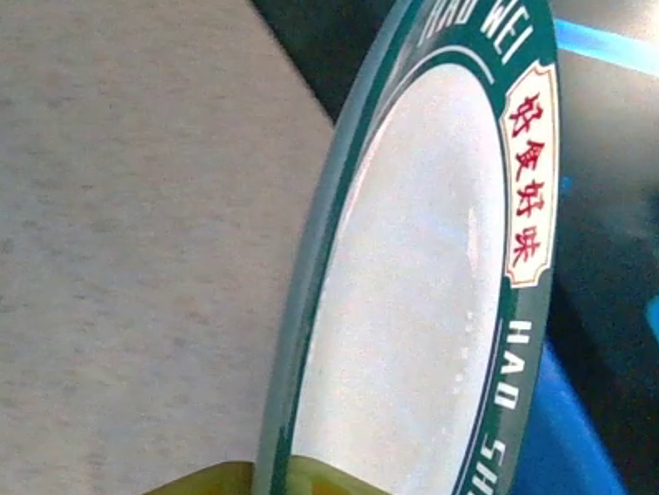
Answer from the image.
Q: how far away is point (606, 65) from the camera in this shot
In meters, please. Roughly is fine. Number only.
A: 0.44
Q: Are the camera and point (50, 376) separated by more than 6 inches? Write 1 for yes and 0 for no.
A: 1
